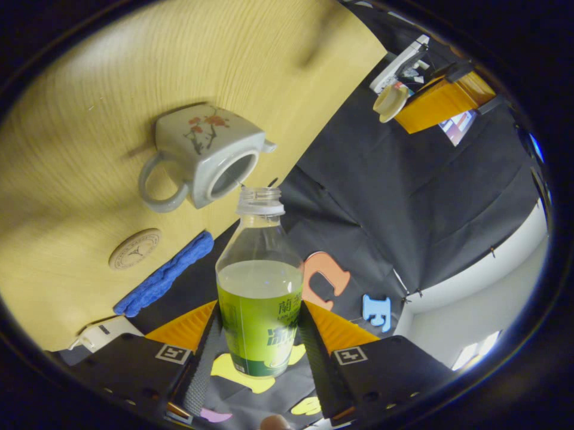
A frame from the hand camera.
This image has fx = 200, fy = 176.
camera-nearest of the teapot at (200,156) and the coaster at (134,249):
the teapot
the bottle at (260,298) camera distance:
10 cm
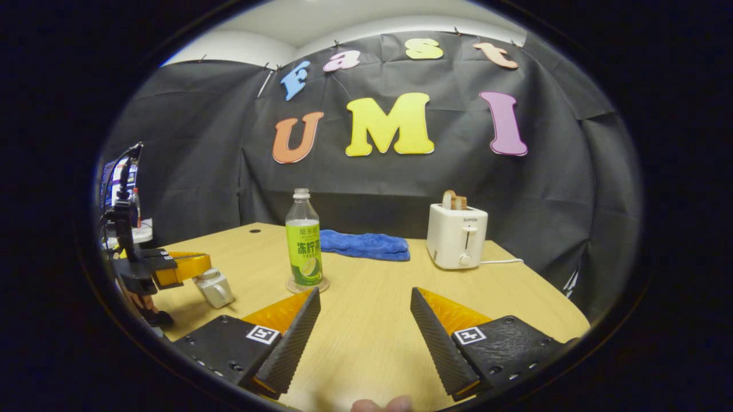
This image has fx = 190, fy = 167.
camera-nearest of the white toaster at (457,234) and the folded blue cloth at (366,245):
the white toaster
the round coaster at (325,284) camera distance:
35 cm
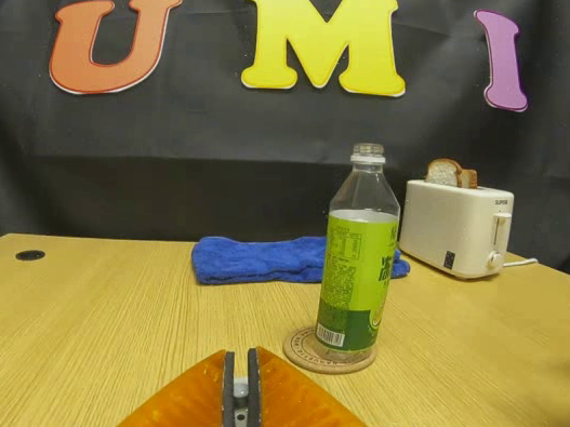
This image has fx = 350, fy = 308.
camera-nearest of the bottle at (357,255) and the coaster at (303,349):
the bottle
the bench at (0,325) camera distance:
25 cm
